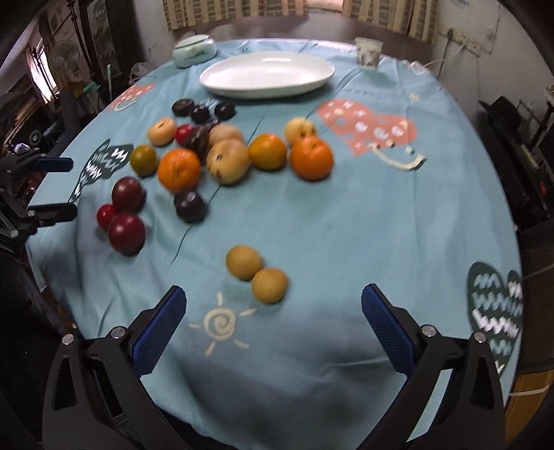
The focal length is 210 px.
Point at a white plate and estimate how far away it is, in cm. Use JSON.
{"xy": [260, 74], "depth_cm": 35.8}
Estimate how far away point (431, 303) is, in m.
0.138
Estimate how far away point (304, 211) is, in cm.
19.5
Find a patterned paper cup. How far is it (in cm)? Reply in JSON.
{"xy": [368, 64], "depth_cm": 37.2}
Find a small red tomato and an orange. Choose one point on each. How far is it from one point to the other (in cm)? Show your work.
Small red tomato: at (106, 213), depth ≈ 18.2 cm
Orange: at (310, 158), depth ≈ 19.2 cm
Gap in the image plane ≈ 22.5 cm
Depth gap = 19.2 - 18.2 = 1.0 cm
Distance = sqrt(gap in the image plane^2 + depth gap^2) = sqrt(22.5^2 + 1.0^2) = 22.5 cm
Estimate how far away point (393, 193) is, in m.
0.199
